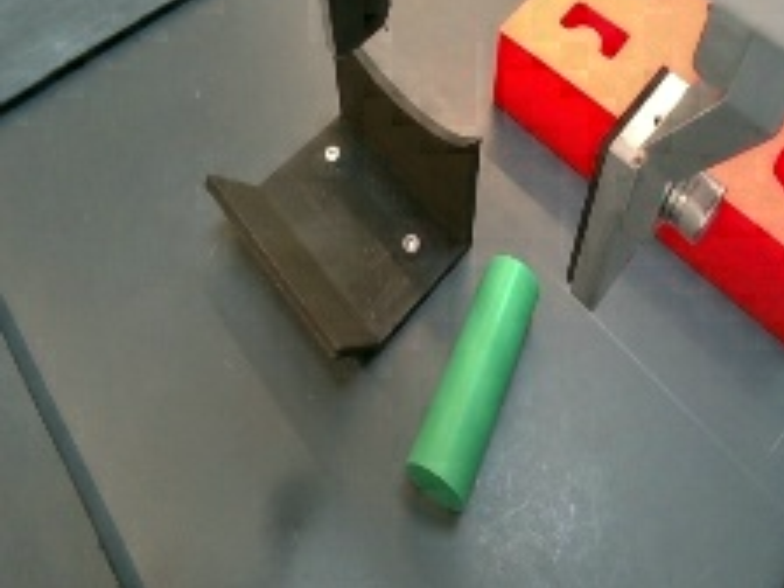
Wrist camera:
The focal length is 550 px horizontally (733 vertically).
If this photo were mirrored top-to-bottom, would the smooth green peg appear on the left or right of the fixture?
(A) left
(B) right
B
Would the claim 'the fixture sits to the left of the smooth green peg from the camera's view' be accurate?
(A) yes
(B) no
A
